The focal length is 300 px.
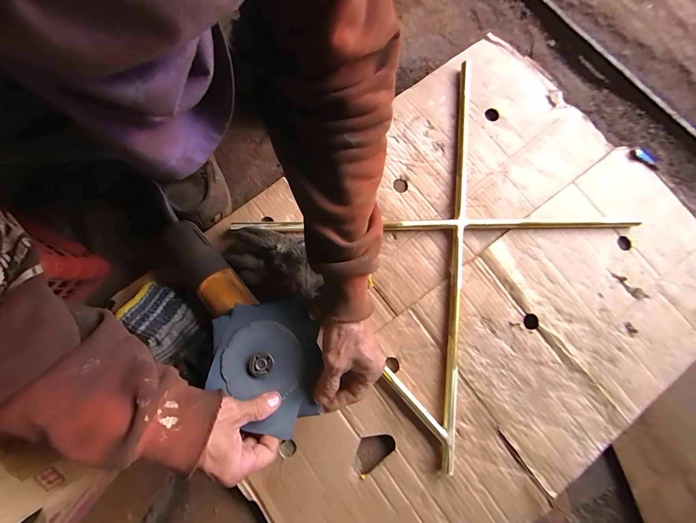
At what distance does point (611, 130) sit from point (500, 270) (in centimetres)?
38.8

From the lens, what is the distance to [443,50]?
0.608 meters

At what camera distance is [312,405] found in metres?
0.362

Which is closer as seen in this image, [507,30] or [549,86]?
[549,86]

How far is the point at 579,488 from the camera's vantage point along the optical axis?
1.468 ft

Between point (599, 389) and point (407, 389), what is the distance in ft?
0.970

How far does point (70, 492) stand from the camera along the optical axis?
0.316 metres

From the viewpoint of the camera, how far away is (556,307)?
0.476 metres

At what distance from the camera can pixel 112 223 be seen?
0.519m

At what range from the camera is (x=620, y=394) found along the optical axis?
45.2 centimetres

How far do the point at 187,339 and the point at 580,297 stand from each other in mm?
607

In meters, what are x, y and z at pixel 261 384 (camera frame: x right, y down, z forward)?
(-0.105, 0.150, 0.363)

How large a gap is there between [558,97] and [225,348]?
0.692 meters

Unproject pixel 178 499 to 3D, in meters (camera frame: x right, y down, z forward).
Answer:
(-0.243, 0.342, 0.428)

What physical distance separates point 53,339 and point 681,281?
83.6 centimetres

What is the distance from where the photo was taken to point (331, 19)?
8.41 inches

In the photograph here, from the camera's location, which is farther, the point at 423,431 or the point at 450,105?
the point at 450,105

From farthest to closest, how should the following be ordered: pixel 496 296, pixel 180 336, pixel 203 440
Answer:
pixel 496 296 → pixel 180 336 → pixel 203 440

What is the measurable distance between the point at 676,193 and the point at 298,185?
65.3cm

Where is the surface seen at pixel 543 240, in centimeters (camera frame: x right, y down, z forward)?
(32.5, -3.4, 49.6)

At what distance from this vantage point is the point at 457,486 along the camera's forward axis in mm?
423

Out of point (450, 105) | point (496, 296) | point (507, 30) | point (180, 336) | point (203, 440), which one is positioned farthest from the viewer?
point (507, 30)

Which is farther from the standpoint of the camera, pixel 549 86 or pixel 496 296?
pixel 549 86
